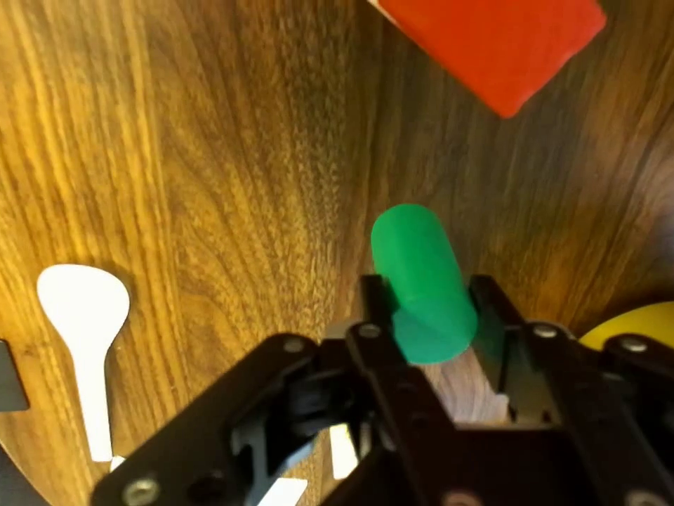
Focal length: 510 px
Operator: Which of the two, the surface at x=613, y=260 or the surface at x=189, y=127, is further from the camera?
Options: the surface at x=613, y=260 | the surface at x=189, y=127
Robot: the surface at x=613, y=260
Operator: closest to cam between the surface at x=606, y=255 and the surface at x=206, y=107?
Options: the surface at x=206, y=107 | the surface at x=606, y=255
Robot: the surface at x=206, y=107
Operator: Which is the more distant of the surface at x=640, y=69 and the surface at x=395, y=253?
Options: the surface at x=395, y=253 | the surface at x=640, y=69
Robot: the surface at x=640, y=69
